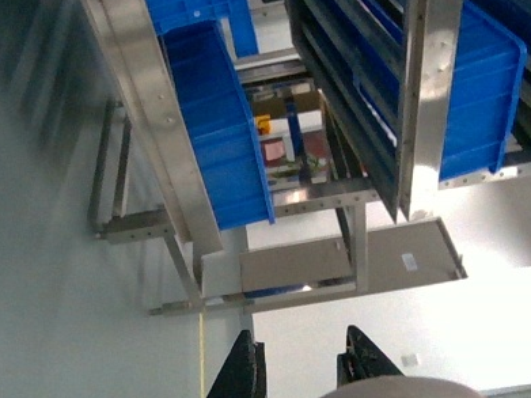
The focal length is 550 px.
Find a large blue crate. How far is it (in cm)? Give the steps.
Position in the image: (220, 122)
Edges: (188, 135), (251, 116)
Apparent size = sqrt((251 - 188)^2 + (135 - 116)^2) = 66 px
Physical size ≈ 14.1 cm
Depth = focal length * physical size / apparent size = 550 * 14.1 / 66 = 117.5 cm
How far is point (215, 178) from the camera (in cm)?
128.7
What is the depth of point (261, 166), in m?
1.242
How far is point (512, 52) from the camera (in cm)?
106.7
